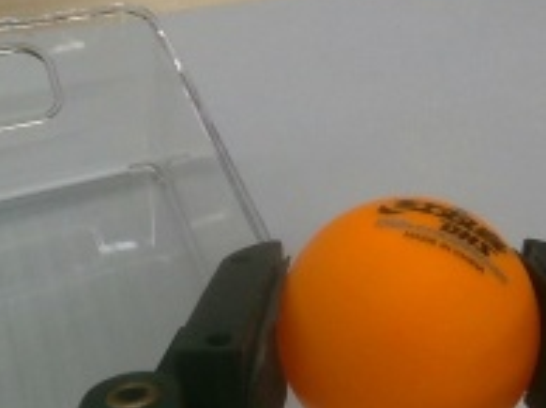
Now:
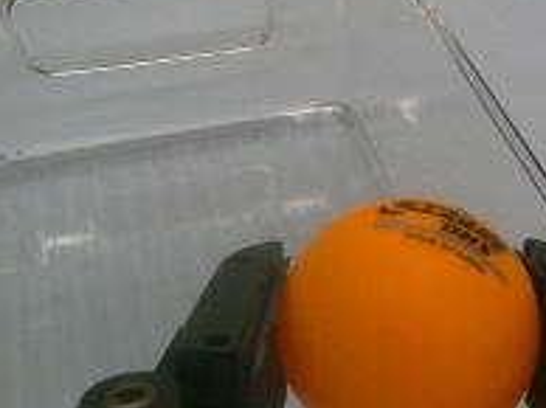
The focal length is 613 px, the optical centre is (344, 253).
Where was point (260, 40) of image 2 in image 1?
[51, 114]
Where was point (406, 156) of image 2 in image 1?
[218, 211]
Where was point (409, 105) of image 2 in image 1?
hidden
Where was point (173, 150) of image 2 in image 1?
out of view
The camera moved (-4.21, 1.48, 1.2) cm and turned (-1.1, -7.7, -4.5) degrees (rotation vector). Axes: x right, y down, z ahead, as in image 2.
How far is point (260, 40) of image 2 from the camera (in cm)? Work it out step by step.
Match in image 1: (51, 114)
Lens distortion: small
With the camera's turn undone = (51, 114) rotated by (1.1, 7.7, 4.5) degrees = (157, 91)
Parallax in x = 157 − 260 = -103 px
Pixels from centre = 157 − 344 = -187 px
Depth = (focal length × move right − pixels from centre × move ahead) ÷ parallax = (613 × (-4.21) − (-187) × 1.2) ÷ (-103) = (-2580.73 − (-224.4)) ÷ (-103) = -2356.33 ÷ (-103) = 22.9 cm
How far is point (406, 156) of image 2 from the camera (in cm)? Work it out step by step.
Match in image 1: (218, 211)
Lens distortion: small
With the camera's turn undone = (218, 211) rotated by (1.1, 7.7, 4.5) degrees = (306, 194)
Parallax in x = 306 − 406 = -100 px
Pixels from centre = 306 − 344 = -38 px
Depth = (focal length × move right − pixels from centre × move ahead) ÷ parallax = (613 × (-4.21) − (-38) × 1.2) ÷ (-100) = (-2580.73 − (-45.6)) ÷ (-100) = -2535.13 ÷ (-100) = 25.4 cm
